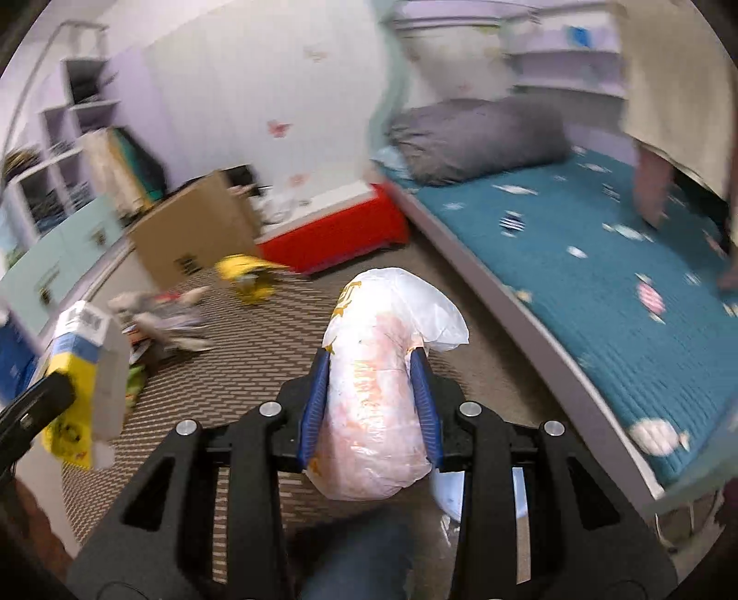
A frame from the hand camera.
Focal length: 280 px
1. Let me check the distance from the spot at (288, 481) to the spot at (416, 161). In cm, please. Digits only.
122.4
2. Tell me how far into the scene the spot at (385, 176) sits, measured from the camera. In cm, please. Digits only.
157.6
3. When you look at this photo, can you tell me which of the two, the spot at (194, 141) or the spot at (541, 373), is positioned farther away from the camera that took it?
spot at (194, 141)
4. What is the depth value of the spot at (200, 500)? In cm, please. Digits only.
4.6
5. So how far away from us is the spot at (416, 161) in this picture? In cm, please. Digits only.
114.9
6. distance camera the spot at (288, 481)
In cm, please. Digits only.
16.0
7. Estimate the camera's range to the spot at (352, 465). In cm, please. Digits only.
8.2
